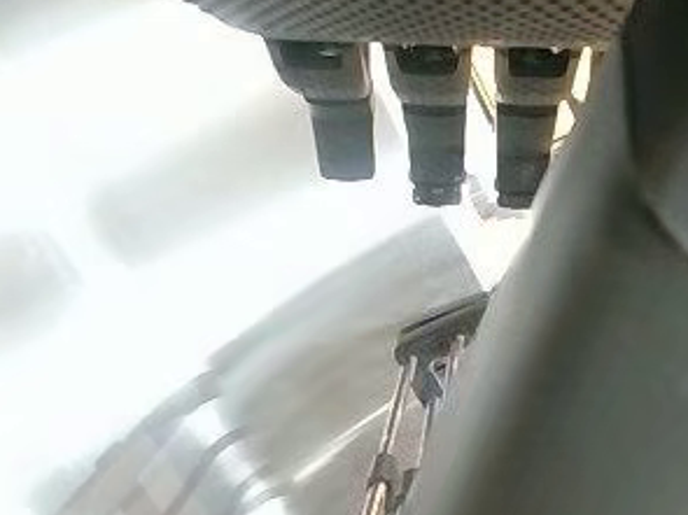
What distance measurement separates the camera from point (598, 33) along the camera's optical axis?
0.256ft

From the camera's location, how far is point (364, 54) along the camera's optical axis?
0.12m

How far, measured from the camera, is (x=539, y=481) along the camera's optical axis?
0.06m

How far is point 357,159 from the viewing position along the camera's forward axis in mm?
161

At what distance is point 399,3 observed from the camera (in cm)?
7.5

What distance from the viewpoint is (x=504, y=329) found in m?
0.06

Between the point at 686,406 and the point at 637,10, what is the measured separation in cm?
3.0

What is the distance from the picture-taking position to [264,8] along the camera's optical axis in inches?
3.22

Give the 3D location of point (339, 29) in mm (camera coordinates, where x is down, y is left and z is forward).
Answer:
(-27, 0, 87)

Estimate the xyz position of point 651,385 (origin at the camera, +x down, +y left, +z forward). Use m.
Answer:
(0.010, -0.022, 0.049)

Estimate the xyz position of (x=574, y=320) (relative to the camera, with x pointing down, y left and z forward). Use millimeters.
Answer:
(5, -17, 52)

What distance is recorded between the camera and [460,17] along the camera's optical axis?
7.8 cm

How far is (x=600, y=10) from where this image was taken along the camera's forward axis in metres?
0.07
